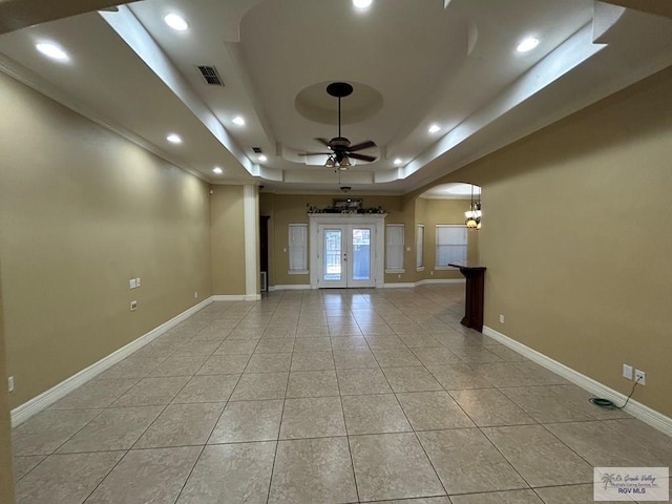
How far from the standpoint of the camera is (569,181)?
9.83ft

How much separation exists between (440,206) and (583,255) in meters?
6.73

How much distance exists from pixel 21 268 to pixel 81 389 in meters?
1.35

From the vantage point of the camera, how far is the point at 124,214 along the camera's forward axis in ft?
11.8

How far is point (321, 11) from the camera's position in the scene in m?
2.15

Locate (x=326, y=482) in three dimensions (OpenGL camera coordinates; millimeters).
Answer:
(-62, -1431, -1737)

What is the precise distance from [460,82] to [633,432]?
11.1 feet

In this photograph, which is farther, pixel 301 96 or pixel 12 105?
pixel 301 96

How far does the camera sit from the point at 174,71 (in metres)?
2.58

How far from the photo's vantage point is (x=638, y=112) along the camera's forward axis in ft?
7.69

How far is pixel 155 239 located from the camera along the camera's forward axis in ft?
14.2

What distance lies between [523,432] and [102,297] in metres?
4.34

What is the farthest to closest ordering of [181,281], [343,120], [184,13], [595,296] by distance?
[181,281], [343,120], [595,296], [184,13]

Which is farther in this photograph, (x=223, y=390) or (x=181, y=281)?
(x=181, y=281)

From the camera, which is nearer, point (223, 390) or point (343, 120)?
point (223, 390)

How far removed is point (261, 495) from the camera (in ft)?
5.42

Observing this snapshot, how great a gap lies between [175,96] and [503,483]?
3972mm

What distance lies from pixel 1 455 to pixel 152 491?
2.55 ft

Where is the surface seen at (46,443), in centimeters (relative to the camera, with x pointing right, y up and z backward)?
(-214, -142, -207)

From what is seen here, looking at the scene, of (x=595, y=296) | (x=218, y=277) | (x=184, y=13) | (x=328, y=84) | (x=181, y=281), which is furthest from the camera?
(x=218, y=277)

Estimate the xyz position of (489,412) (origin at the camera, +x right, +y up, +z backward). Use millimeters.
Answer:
(1340, -1395, -2438)

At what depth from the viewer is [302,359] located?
138 inches

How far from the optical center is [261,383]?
2934mm
